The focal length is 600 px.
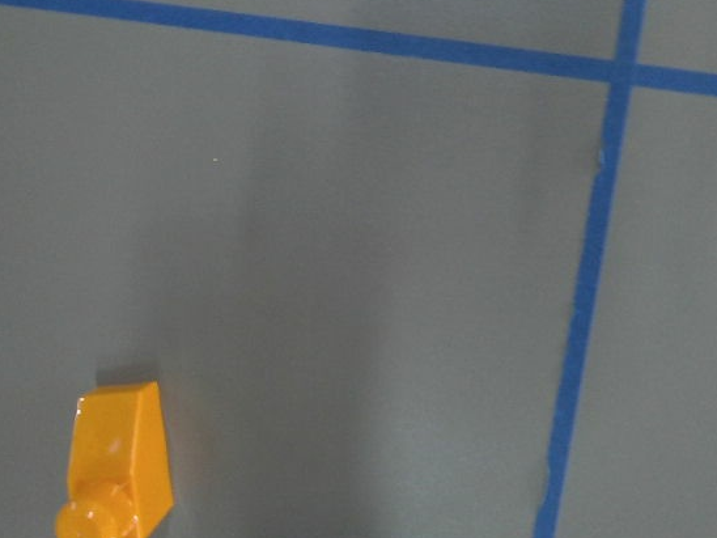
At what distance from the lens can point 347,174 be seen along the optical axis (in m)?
0.286

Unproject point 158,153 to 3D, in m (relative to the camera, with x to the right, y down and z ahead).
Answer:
(-0.096, -0.056, 0.290)

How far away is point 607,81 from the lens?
0.277 meters

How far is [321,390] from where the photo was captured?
29.5 centimetres

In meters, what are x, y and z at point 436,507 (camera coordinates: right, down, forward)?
(0.038, 0.116, 0.296)

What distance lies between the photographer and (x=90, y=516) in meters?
0.250

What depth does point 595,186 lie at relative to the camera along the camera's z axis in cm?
28.0

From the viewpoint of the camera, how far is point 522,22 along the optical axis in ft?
0.907

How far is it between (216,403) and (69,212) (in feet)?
0.388

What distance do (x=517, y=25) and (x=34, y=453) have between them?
0.314 m

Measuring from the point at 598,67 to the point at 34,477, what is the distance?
0.339 meters

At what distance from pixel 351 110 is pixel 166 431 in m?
0.181

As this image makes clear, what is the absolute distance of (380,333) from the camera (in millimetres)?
291

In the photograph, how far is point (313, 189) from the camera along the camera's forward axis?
0.943 ft

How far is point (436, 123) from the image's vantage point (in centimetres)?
28.2

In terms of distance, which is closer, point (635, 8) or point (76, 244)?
point (635, 8)

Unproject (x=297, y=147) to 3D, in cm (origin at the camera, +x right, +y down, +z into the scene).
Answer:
(-2.9, -5.8, 28.6)

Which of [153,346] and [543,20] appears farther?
[153,346]

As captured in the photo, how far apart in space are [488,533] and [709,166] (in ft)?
0.659

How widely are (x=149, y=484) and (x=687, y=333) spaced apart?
26.0 cm
